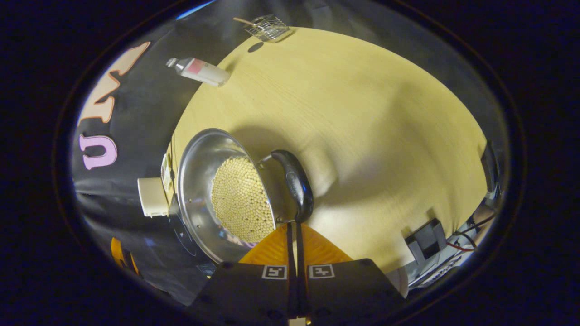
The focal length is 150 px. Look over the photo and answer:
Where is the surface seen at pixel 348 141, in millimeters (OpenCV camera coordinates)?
(74, -38, 174)

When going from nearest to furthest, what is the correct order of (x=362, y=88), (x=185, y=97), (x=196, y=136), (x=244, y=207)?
(x=362, y=88)
(x=196, y=136)
(x=244, y=207)
(x=185, y=97)

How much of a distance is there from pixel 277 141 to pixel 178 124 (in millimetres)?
536

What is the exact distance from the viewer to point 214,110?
0.317 metres

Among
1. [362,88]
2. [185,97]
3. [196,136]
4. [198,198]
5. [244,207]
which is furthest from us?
[185,97]

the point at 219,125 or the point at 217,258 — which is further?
the point at 219,125

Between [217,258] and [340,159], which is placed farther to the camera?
[217,258]

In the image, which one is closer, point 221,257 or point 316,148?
point 316,148

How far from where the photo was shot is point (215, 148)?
0.776 ft

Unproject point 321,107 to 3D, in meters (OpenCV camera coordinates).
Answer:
(0.044, -0.098, 0.191)

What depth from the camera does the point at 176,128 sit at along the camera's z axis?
0.471 m

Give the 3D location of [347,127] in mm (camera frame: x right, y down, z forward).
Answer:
(74, -59, 175)

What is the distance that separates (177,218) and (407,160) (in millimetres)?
600

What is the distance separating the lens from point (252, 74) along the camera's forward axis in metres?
0.263

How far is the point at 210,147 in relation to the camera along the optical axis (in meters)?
0.233

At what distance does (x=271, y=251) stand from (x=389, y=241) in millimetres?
164

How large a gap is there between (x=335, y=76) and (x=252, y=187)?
0.250 metres

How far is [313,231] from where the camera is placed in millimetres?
118

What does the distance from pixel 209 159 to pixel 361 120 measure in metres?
0.271

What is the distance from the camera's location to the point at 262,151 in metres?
0.237

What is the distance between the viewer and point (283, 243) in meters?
0.100

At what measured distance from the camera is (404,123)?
13.7 centimetres

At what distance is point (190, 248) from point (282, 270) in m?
0.504
